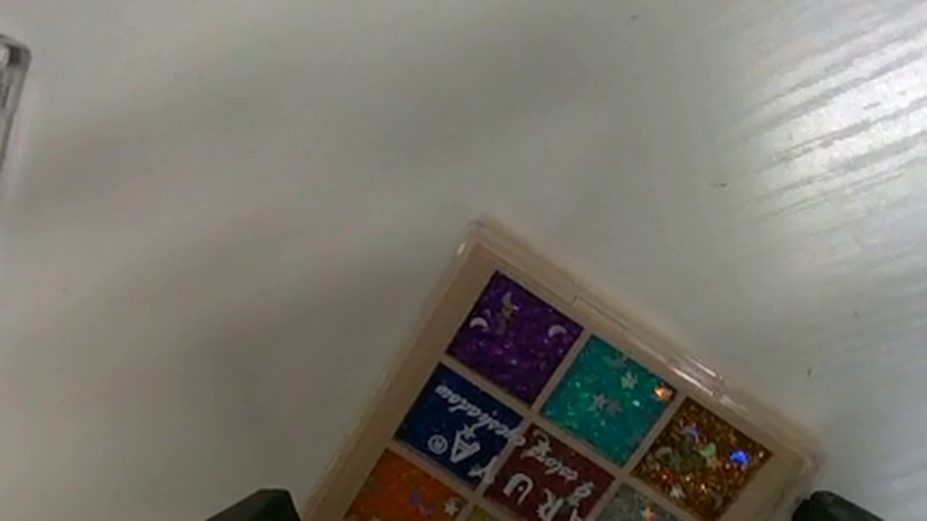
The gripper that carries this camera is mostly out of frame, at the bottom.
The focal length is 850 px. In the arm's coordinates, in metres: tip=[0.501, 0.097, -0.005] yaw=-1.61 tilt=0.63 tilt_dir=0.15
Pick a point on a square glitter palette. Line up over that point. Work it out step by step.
Square glitter palette: pixel (549, 481)
Going straight down, the gripper lands at: (546, 496)
Error right in the image ≈ 0.001 m
Error up in the image ≈ 0.003 m
Image right, in the arm's axes = (cos(yaw), sin(yaw)) = (cos(-1.61), sin(-1.61)) = (-0.039, -0.999)
Image up, in the arm's axes = (-sin(yaw), cos(yaw)) = (0.999, -0.039)
Move = error right · image right + error up · image up = 0.001 · (-0.039, -0.999) + 0.003 · (0.999, -0.039) = (0.003, -0.001) m
Goal = tip + move = (0.501, 0.097) + (0.003, -0.001) = (0.504, 0.096) m
Length of the move = √(0.003² + (-0.001)²) = 0.003 m
Lined up to begin with (within 0.02 m)? 0.003 < 0.02, so yes
